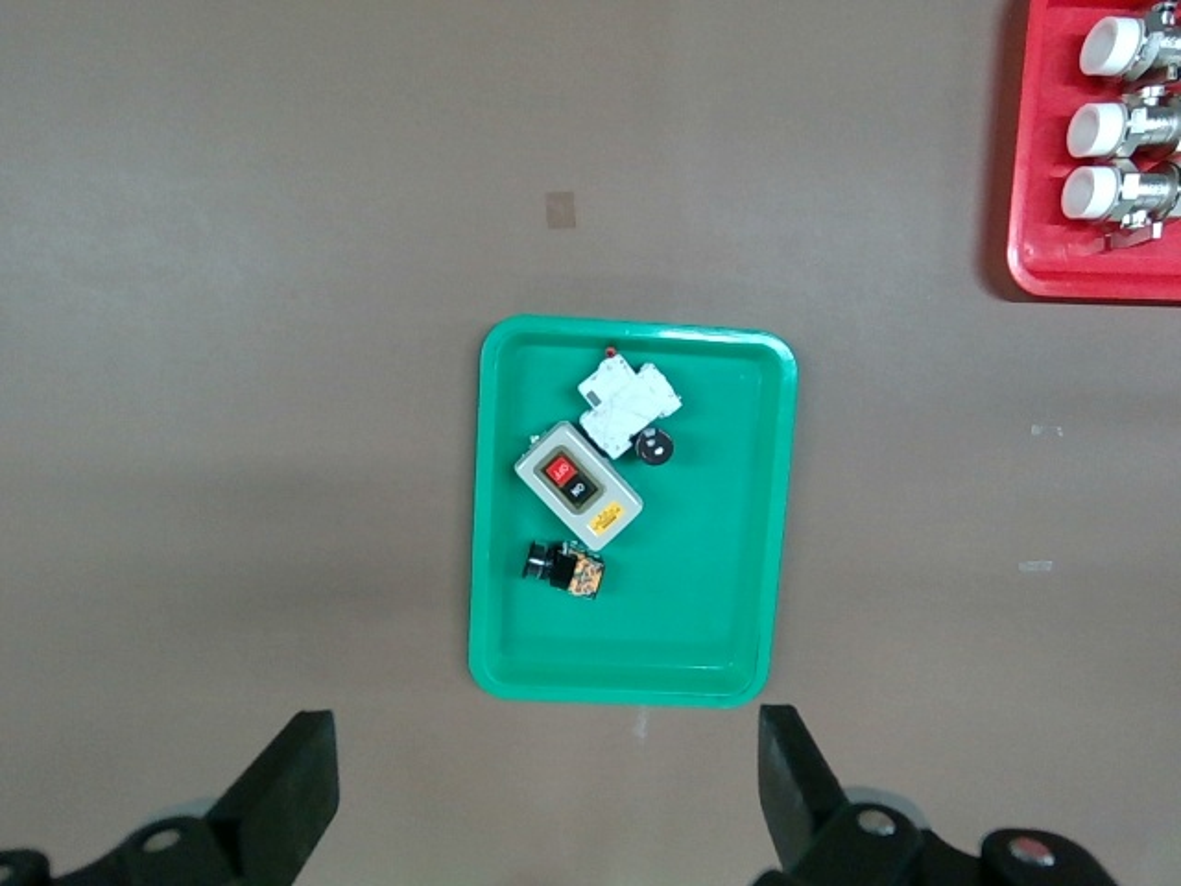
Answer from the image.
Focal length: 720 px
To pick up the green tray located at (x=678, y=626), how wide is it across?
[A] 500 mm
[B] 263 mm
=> [B] 263 mm
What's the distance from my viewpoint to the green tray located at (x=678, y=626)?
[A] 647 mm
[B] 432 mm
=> [A] 647 mm
